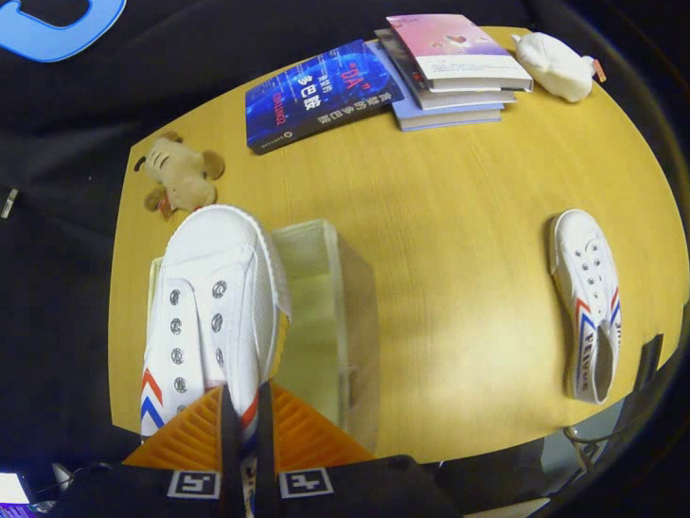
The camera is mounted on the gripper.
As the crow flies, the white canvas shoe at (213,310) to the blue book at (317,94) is 45cm.
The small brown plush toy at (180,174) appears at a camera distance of 47cm.
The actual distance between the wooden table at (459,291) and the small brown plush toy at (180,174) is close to 49cm.
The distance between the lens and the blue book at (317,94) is 43cm.
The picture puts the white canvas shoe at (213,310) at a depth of 14cm.
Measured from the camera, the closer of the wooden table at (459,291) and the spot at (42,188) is the wooden table at (459,291).
